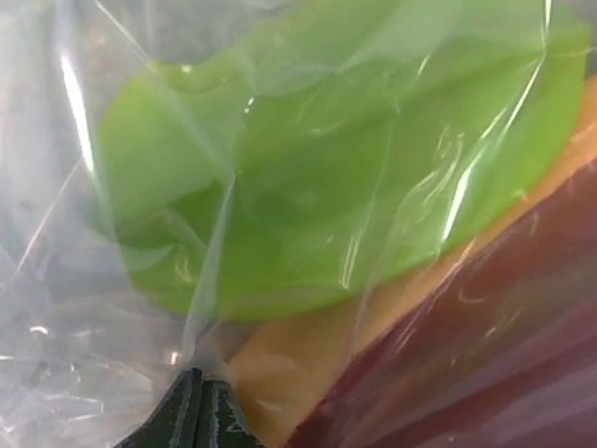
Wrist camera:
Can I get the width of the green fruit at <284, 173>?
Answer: 6.8 cm
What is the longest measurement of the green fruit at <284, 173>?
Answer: 12.1 cm
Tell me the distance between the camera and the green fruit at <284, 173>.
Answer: 15.3 cm
